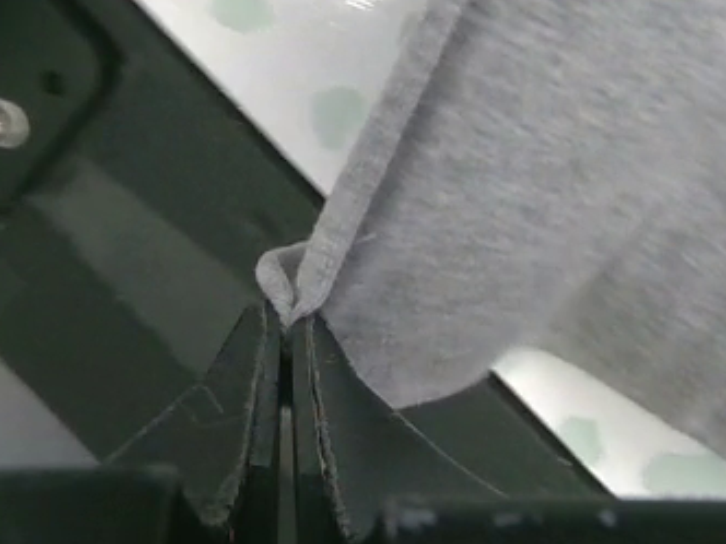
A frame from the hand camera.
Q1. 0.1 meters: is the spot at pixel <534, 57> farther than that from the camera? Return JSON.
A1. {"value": true}

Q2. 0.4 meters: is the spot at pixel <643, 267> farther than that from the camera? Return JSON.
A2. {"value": false}

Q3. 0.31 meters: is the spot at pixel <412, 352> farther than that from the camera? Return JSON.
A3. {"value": false}

